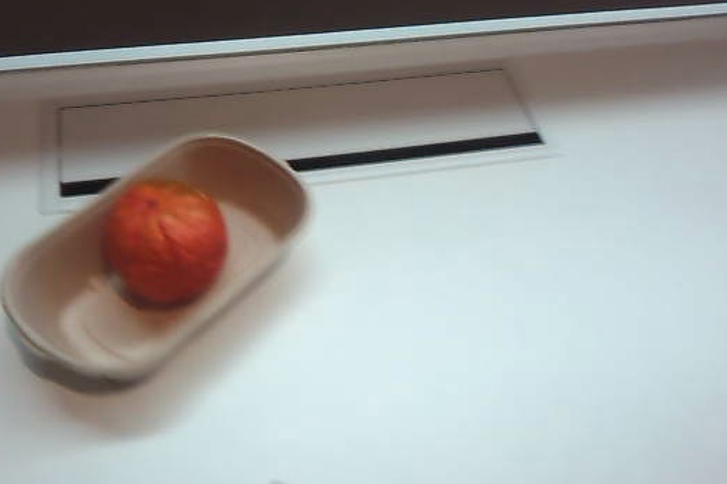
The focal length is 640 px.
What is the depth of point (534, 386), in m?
0.39
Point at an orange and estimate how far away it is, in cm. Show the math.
Location: (166, 242)
Endpoints: (103, 245), (228, 245)
Apparent size = 228 - 103 = 125 px
Real size ≈ 7.1 cm
Depth = focal length × real size / apparent size = 640 × 7.1 / 125 = 36.4 cm
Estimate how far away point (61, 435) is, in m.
0.35
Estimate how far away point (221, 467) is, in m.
0.35
